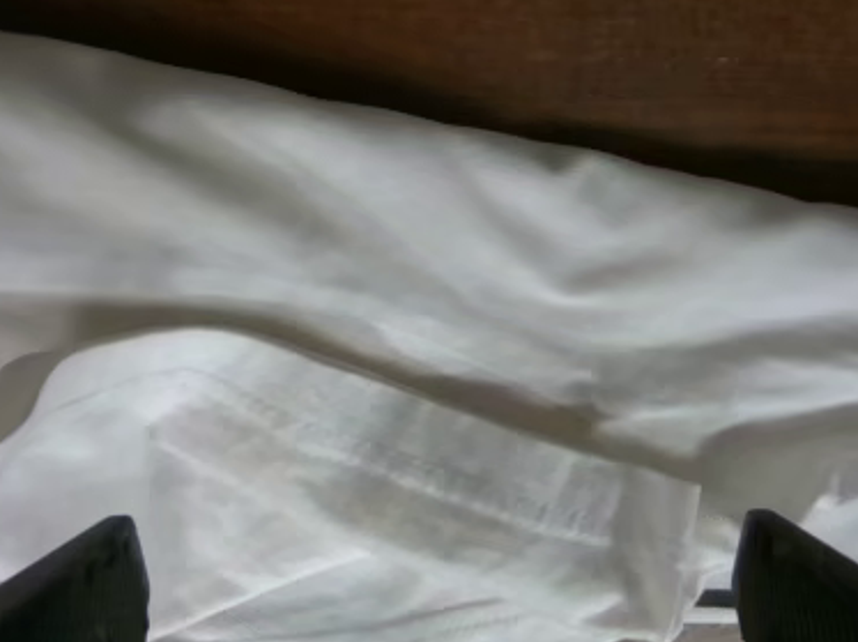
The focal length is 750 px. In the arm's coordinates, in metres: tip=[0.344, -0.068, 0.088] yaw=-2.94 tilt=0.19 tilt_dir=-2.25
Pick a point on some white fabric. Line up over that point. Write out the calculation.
White fabric: pixel (435, 360)
Where the gripper would land: (388, 309)
Gap right in the image: about 0.012 m
Gap up in the image: about -0.015 m
Image right, in the arm's axes = (cos(yaw), sin(yaw)) = (cos(-2.94), sin(-2.94)) = (-0.980, -0.200)
Image up, in the arm's axes = (-sin(yaw), cos(yaw)) = (0.200, -0.980)
Move = gap right * image right + gap up * image up = 0.012 * (-0.980, -0.200) + (-0.015) * (0.200, -0.980) = (-0.015, 0.012) m
Target = tip + move = (0.344, -0.068) + (-0.015, 0.012) = (0.329, -0.056) m
Distance to move = sqrt((-0.015)^2 + 0.012^2) = 0.019 m
Lined up before moving (within 0.02 m)? 0.019 < 0.02, so yes
